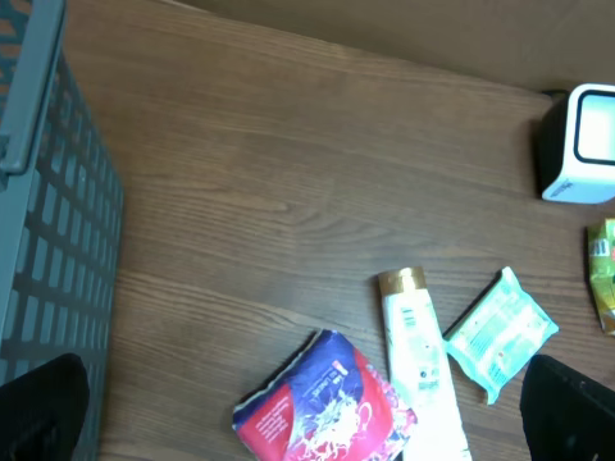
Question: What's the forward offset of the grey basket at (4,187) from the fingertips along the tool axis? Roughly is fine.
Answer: 5 inches

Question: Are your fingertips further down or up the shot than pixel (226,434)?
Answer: up

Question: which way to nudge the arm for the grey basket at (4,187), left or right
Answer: left

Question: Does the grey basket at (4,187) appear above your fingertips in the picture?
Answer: yes

